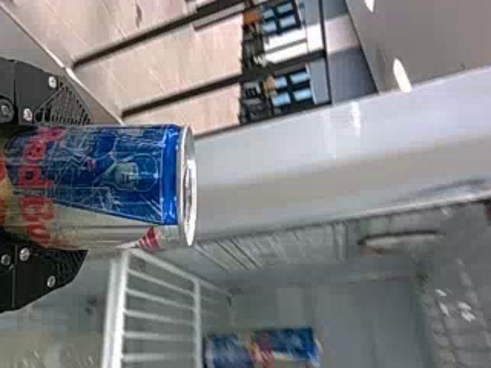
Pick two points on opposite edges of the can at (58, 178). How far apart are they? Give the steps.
True size ≈ 4.9 cm
Opposite edges: (58, 128), (58, 247)
Apparent size = 247 − 128 = 119 px
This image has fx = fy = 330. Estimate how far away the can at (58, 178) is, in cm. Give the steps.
Distance = focal length × true size ÷ apparent size = 330 × 4.9 ÷ 119 = 13.6 cm
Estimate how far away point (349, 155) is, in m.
0.191
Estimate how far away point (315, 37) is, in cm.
486.6
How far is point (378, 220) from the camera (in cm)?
27.4
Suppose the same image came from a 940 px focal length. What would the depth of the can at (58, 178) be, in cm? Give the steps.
Distance = focal length × true size ÷ apparent size = 940 × 4.9 ÷ 119 = 38.7 cm
